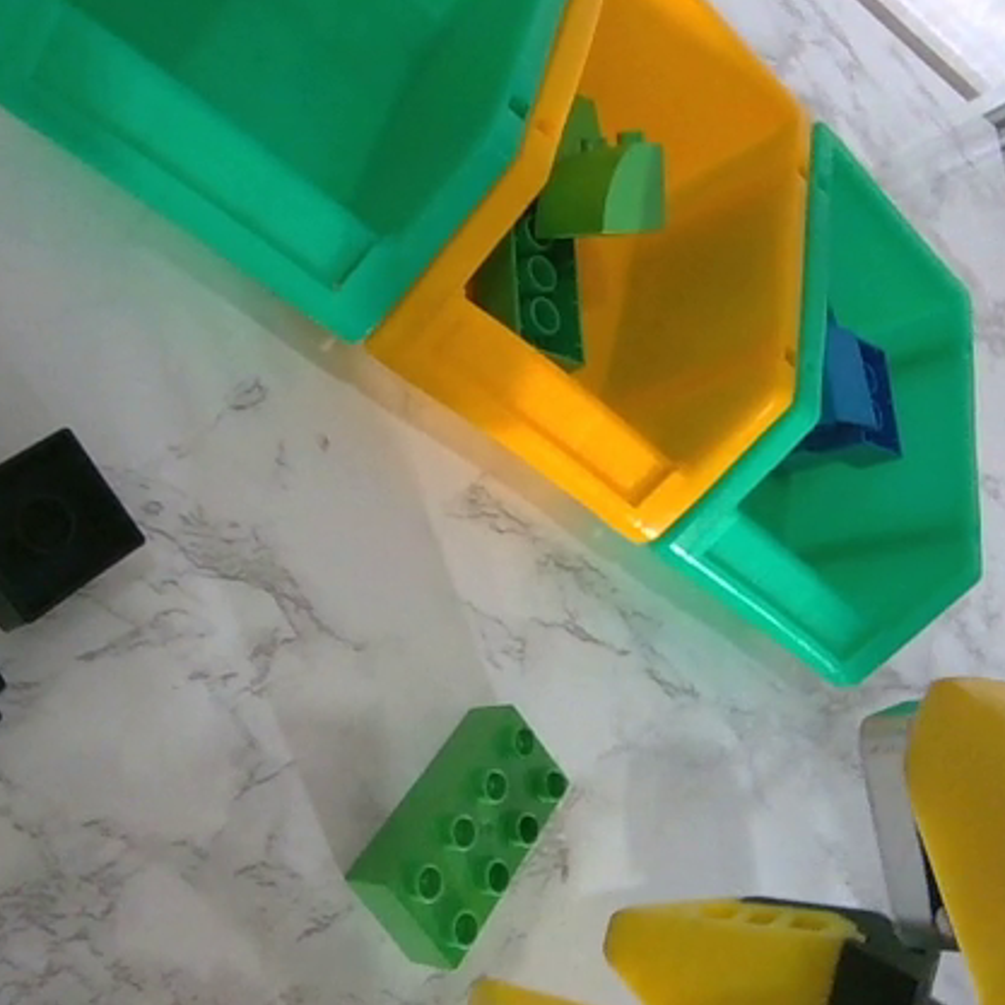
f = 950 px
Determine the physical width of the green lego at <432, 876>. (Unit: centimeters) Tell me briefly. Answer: The width of the green lego at <432, 876> is 3.6 centimeters.
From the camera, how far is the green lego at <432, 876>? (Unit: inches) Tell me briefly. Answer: Looking through the camera, the green lego at <432, 876> is about 9.4 inches away.
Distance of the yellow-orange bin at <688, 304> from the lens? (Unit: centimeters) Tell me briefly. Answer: Measured from the camera, the yellow-orange bin at <688, 304> is 35.1 centimeters away.
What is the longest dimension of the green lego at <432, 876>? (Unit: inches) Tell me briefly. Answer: The overall length of the green lego at <432, 876> works out to 2.5 inches.
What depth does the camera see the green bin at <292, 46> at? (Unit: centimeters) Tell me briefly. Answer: The camera sees the green bin at <292, 46> at a depth of 31.3 centimeters.
